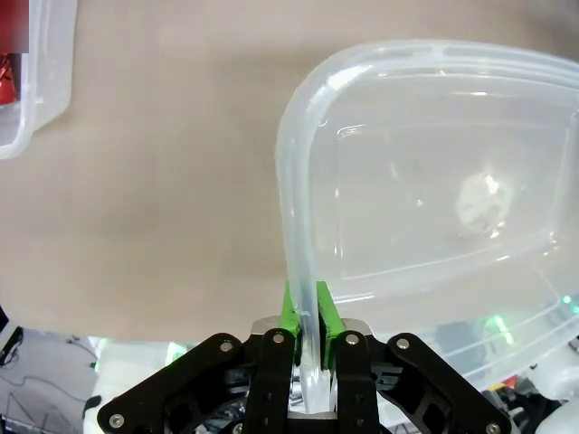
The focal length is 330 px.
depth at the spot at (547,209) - 34.3cm
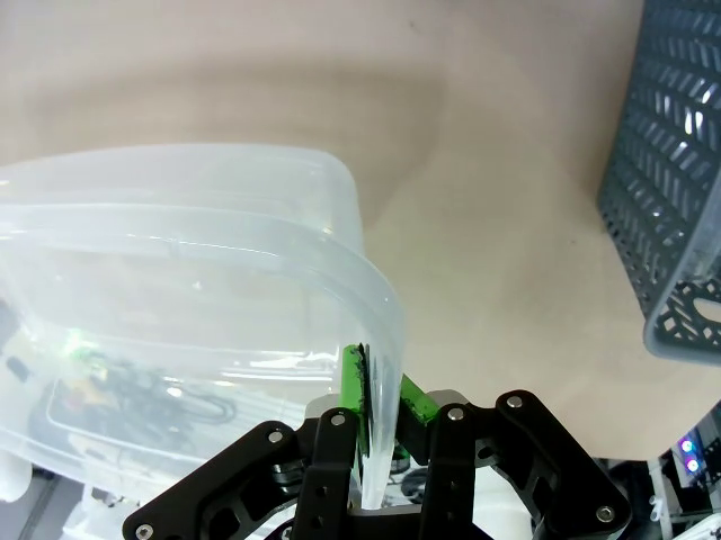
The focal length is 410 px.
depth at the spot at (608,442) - 41.3cm
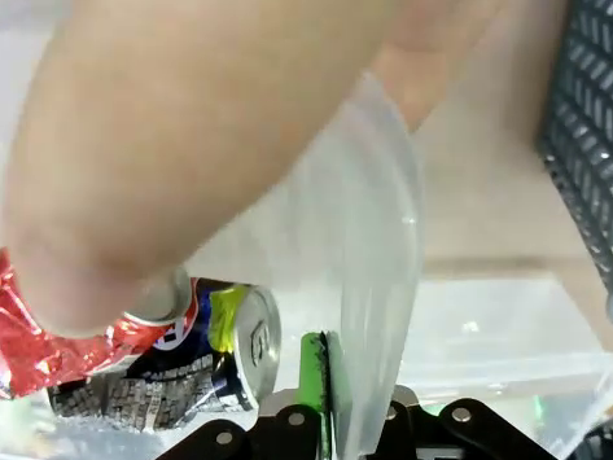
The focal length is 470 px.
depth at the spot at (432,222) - 30.1cm
